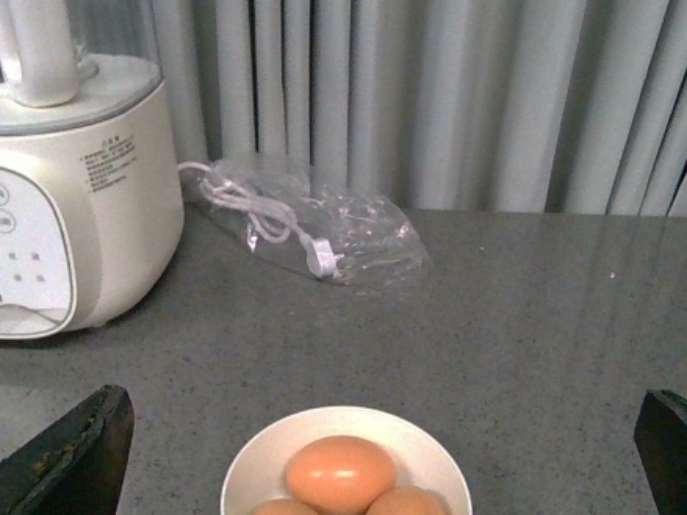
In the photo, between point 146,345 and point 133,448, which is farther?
point 146,345

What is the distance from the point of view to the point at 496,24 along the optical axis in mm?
614

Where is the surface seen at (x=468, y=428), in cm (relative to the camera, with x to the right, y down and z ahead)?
(8.0, 10.9, 39.8)

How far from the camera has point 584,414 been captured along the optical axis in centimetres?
41.4

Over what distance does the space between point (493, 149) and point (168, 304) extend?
1.274 ft

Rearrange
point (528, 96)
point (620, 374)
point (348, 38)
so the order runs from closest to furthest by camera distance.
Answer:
point (620, 374) → point (348, 38) → point (528, 96)

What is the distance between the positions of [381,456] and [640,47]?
0.483 metres

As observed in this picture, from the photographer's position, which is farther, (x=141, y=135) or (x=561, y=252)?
(x=561, y=252)

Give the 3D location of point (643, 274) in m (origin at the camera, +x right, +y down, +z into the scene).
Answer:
(0.274, 0.016, 0.574)

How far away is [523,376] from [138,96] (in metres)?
0.335

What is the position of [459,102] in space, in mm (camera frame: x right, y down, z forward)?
(115, -155, 628)

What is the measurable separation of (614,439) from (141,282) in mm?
343

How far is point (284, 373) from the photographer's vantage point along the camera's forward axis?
43.8 centimetres

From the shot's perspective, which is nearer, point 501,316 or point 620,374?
point 620,374

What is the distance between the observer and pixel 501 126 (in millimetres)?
670

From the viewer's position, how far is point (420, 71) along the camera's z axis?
2.084ft

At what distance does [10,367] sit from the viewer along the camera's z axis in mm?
432

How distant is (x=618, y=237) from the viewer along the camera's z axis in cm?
63.8

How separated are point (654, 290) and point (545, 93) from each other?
0.219m

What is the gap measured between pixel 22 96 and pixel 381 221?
30.3cm

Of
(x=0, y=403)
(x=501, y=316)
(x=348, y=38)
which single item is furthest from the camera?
(x=348, y=38)

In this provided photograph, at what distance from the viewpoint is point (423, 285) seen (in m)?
0.545

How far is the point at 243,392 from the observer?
16.48 inches
